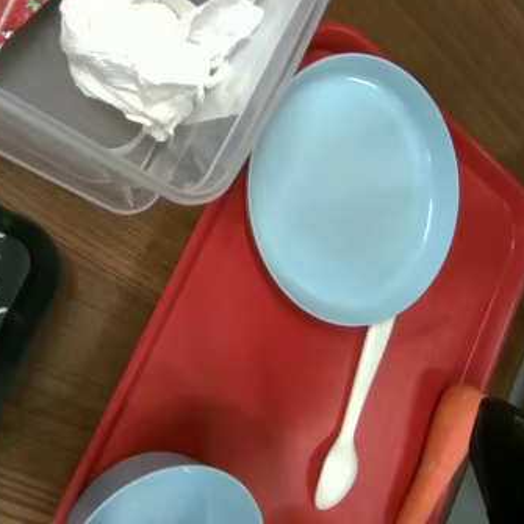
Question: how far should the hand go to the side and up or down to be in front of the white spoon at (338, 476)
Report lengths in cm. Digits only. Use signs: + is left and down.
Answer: [-8.0, 24.0]

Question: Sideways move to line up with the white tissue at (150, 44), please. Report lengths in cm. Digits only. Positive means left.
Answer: 3.7

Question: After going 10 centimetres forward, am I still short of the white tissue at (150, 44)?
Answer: yes

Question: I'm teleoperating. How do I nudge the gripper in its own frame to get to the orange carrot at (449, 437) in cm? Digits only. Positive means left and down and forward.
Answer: [-17.3, 23.7, 21.8]

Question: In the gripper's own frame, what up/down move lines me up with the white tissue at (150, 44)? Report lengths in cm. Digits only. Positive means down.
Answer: -5.1

